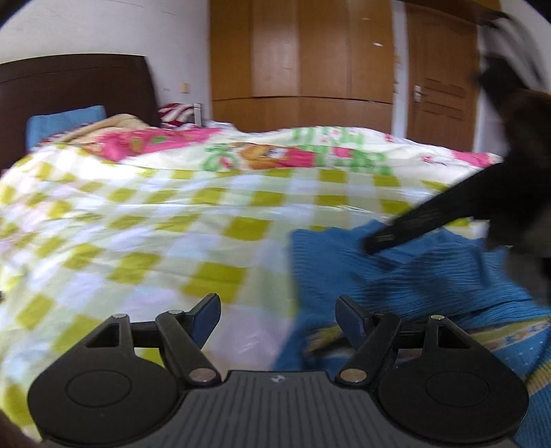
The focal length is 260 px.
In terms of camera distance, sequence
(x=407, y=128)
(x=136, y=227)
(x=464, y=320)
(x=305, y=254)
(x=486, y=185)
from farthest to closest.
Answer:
1. (x=407, y=128)
2. (x=136, y=227)
3. (x=305, y=254)
4. (x=464, y=320)
5. (x=486, y=185)

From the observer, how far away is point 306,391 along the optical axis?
0.05 metres

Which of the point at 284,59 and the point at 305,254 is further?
the point at 284,59

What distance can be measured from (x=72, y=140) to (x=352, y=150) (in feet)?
3.06

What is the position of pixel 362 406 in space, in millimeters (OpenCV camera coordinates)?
(19, 38, 48)

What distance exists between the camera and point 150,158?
0.60 m

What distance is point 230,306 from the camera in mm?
222

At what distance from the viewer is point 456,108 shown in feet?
6.84

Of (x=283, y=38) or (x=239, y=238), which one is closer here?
(x=239, y=238)

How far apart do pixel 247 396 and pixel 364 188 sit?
1.542ft

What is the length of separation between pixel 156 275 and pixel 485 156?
1.39 metres

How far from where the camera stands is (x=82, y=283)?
245 mm

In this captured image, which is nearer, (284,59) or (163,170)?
(163,170)

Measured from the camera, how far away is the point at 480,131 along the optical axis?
2100 mm

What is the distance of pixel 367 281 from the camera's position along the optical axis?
0.24 meters

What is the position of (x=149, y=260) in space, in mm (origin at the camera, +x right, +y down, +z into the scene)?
(-154, 24, 283)

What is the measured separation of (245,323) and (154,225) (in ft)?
0.81

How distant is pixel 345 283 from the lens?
243 millimetres

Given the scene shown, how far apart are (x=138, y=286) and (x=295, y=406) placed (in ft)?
0.81

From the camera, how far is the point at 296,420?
4.5 cm

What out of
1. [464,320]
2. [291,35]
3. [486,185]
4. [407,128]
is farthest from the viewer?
[407,128]

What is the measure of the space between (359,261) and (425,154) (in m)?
0.71

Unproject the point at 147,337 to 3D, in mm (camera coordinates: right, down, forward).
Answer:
(-50, 37, 84)
